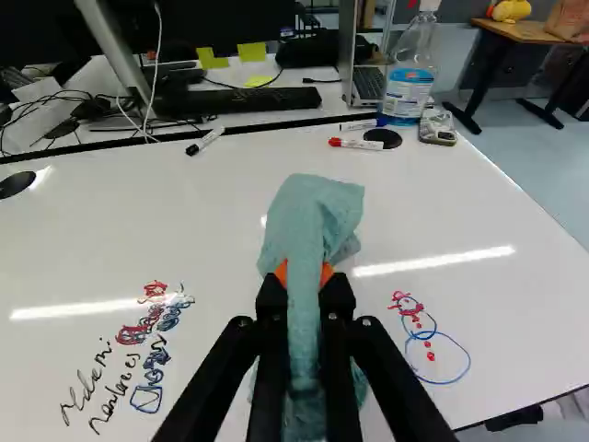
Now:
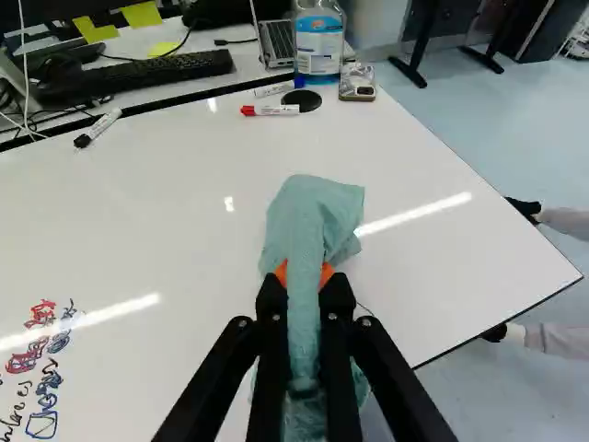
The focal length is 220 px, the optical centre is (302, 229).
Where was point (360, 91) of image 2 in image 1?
[440, 136]
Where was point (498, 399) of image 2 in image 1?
out of view
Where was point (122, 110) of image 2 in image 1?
[226, 128]
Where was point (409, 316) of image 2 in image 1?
[503, 361]
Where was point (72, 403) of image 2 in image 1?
[177, 382]
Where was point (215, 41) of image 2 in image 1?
[304, 79]
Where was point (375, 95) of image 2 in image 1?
[455, 140]
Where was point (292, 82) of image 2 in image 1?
[374, 121]
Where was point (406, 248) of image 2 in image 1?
[497, 292]
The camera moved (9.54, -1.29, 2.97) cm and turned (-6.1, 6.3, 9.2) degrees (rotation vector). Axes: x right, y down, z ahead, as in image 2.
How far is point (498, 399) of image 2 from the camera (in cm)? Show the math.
Same point in image 1: out of view, so can't triangulate
Depth ~ 77.6 cm
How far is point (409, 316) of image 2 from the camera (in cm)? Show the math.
Same point in image 1: (503, 361)
Lens distortion: too large to triangulate
Depth ~ 24.4 cm
